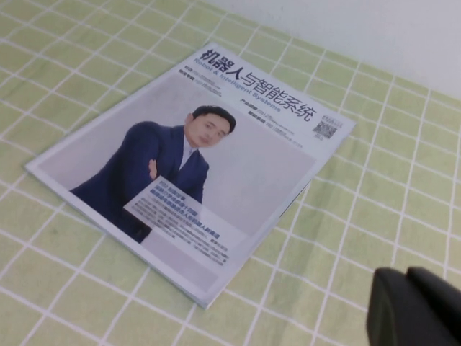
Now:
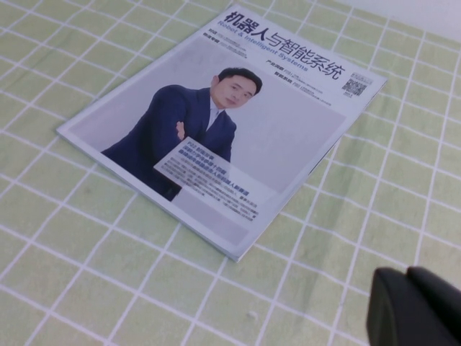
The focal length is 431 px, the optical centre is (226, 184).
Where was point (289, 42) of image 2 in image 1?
[263, 82]
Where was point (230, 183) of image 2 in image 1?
[201, 225]
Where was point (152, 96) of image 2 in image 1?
[125, 133]
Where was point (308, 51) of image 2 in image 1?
[281, 92]
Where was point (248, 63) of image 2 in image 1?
[222, 101]
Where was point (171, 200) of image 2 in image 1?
[140, 242]
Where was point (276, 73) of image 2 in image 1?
[249, 112]
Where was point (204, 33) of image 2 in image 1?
[180, 70]
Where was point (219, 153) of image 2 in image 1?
[191, 194]
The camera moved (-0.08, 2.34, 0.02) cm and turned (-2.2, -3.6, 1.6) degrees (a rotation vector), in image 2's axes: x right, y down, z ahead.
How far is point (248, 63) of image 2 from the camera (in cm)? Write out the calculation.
Match in image 1: (222, 101)
Lens distortion: small
With the camera's turn undone = (222, 101) rotated by (2.2, 3.6, -1.6) degrees = (247, 83)
Disparity in y = 83 - 63 = 20 px
Pixels from centre = 83 - 184 = -101 px
Depth = (focal length × move down - pixels from centre × move ahead) / disparity = (431 × 2.34 - (-101) × 0.02) / 20 = (1008.54 - (-2.02)) / 20 = 1010.56 / 20 = 50.5 cm
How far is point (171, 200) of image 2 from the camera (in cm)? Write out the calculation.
Match in image 1: (140, 242)
Lens distortion: small
With the camera's turn undone = (140, 242) rotated by (2.2, 3.6, -1.6) degrees = (170, 227)
Disparity in y = 227 - 200 = 27 px
Pixels from centre = 227 - 184 = 43 px
Depth = (focal length × move down - pixels from centre × move ahead) / disparity = (431 × 2.34 - 43 × 0.02) / 27 = (1008.54 - 0.86) / 27 = 1007.68 / 27 = 37.3 cm
